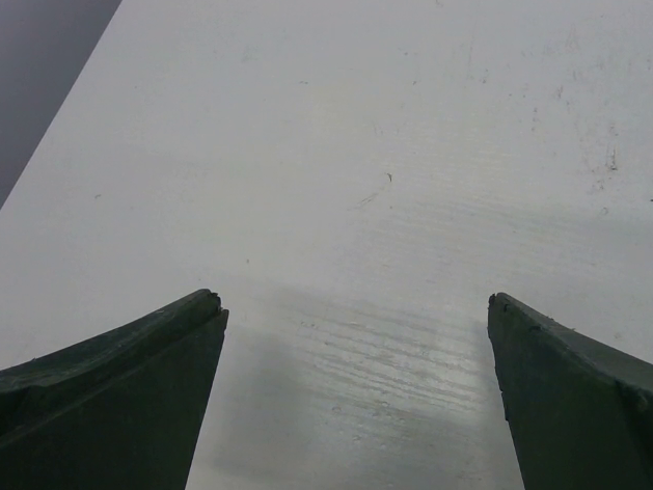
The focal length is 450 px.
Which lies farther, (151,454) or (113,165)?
(113,165)

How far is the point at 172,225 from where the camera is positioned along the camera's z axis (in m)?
0.224

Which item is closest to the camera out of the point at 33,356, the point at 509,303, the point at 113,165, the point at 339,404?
the point at 509,303

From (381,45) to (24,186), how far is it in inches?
8.15

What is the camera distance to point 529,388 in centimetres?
10.5

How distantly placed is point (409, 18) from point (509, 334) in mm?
192

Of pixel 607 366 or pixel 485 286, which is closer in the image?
pixel 607 366

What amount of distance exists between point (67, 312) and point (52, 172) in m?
0.085

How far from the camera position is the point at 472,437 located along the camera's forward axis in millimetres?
157

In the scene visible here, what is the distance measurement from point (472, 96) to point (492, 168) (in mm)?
42

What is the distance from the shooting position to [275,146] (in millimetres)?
229

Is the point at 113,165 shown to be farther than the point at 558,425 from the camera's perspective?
Yes

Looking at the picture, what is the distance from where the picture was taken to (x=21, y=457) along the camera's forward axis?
2.73 inches

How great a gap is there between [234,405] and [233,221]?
8.3 cm

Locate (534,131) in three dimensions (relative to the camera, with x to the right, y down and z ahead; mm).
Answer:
(96, -53, 199)

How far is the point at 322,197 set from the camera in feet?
0.692

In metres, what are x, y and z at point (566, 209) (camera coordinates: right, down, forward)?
(0.102, -0.015, 0.182)

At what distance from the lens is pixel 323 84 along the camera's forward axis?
0.780 ft

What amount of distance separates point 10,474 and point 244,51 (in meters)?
0.239

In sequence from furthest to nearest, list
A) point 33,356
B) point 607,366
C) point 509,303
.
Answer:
1. point 33,356
2. point 509,303
3. point 607,366

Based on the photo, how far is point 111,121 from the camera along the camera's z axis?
26.1 cm

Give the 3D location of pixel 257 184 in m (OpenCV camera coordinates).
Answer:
(-0.033, -0.029, 0.222)

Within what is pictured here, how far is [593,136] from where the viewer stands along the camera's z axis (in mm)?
192
